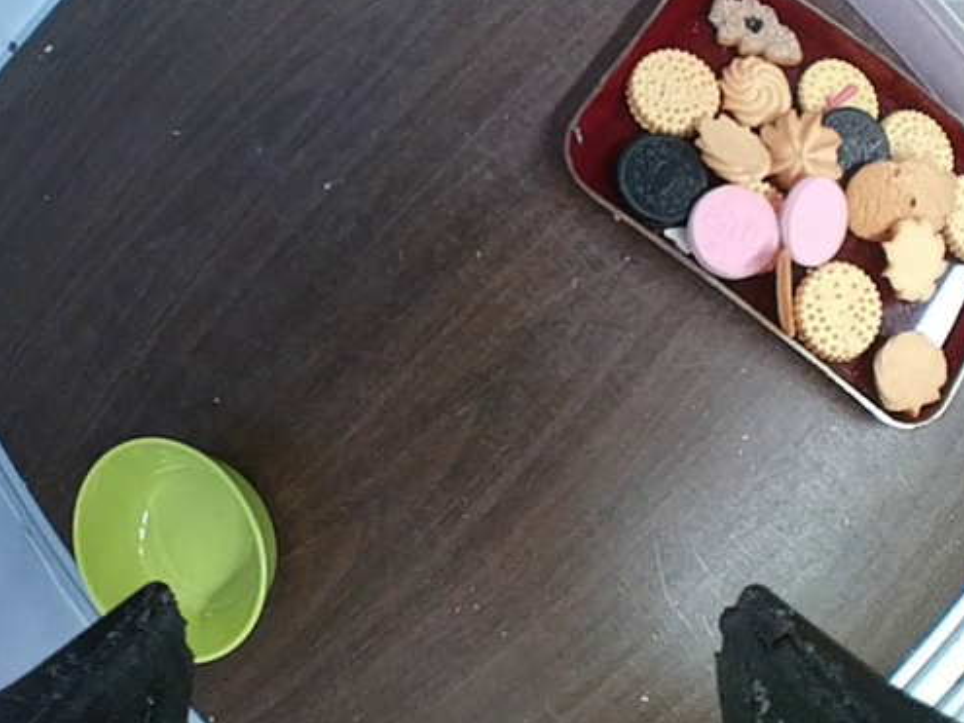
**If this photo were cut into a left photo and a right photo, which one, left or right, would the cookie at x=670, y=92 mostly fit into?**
Right.

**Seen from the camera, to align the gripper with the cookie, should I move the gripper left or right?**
Right.

